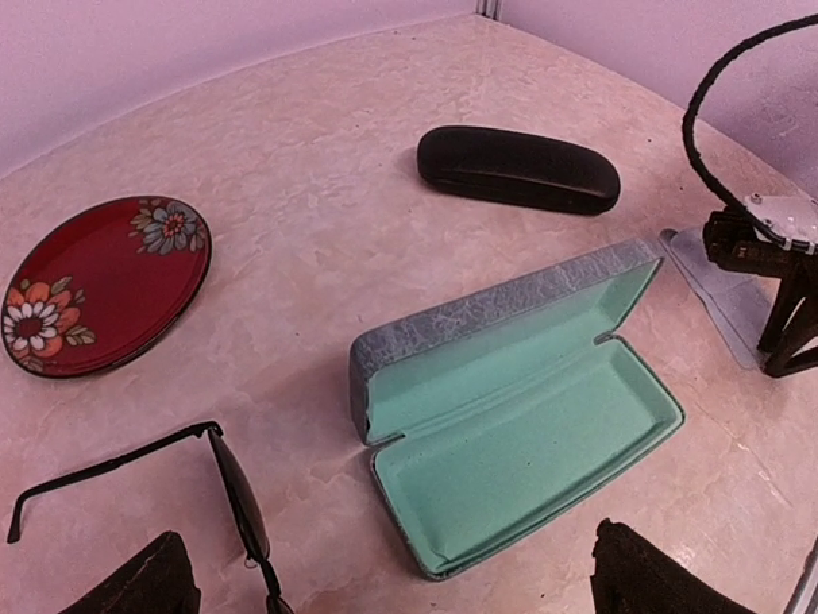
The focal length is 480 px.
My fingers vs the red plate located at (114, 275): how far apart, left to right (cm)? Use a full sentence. The off-center distance of the red plate located at (114, 275) from the gripper centerline is 18.5cm left.
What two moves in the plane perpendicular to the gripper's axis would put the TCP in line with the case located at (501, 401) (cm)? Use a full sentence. The in-plane displacement from the gripper axis to the case located at (501, 401) amounts to 5.6cm right and 4.9cm down.
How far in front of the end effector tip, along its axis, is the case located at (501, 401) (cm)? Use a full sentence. Along the tool axis, the case located at (501, 401) sits beyond the tool tip by 12.8cm.
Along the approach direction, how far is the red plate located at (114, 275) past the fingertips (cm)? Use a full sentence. Ignoring sideways offset, the red plate located at (114, 275) is ahead of the fingertips along the gripper's axis by 20.9cm.
